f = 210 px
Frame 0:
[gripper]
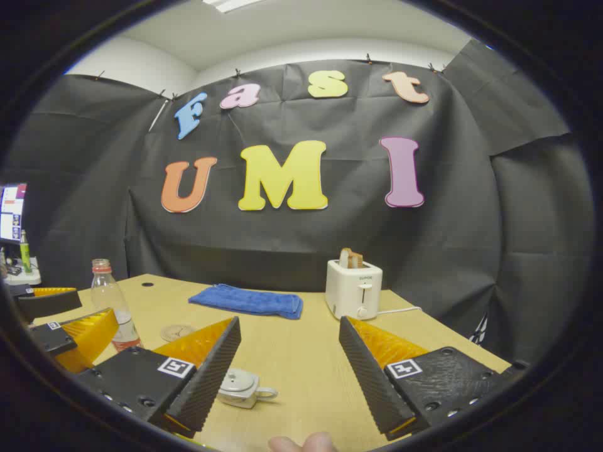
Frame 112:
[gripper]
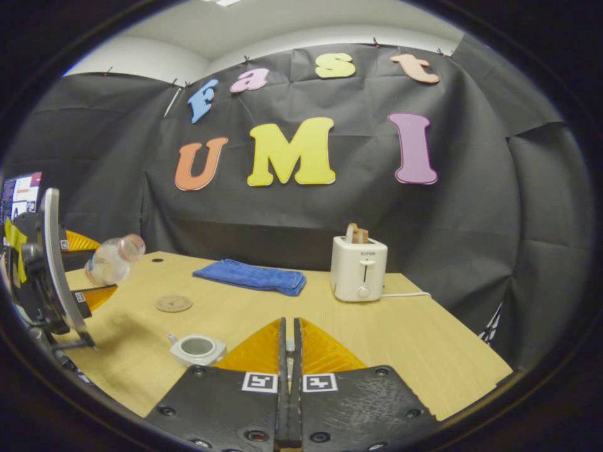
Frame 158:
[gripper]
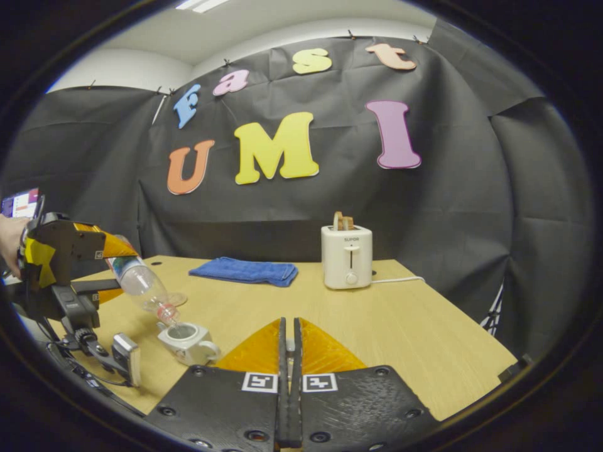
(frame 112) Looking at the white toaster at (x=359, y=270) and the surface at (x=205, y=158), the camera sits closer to the white toaster at (x=359, y=270).
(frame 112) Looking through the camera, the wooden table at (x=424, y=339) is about 0.260 metres away.
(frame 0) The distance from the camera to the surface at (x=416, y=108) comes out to 0.635 metres.
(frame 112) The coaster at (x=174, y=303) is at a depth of 0.371 metres.
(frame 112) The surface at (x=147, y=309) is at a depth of 0.317 metres.
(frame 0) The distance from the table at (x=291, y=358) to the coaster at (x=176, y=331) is 0.281 metres.
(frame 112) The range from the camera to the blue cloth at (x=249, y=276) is 0.596 metres.
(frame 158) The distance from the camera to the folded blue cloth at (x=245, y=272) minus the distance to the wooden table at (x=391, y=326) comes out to 0.322 metres.
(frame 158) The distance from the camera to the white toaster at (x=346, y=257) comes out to 0.469 metres.
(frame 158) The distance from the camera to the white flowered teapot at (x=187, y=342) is 0.170 metres.
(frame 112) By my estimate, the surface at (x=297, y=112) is 0.740 metres from the camera.
